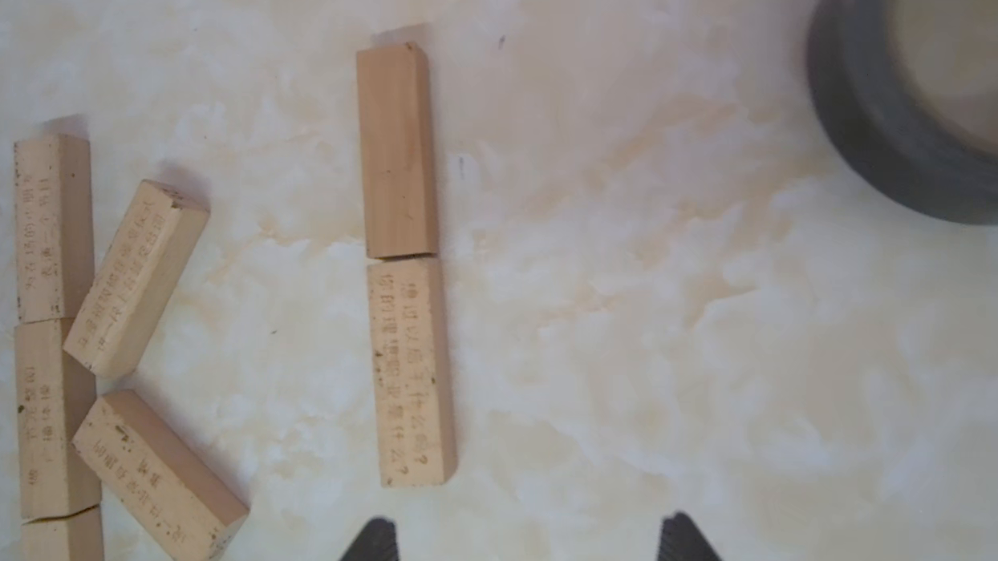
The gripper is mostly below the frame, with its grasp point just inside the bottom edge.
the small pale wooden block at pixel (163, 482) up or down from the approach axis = Down
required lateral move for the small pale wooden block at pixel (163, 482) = Left
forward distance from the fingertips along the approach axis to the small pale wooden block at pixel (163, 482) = 0.09 meters
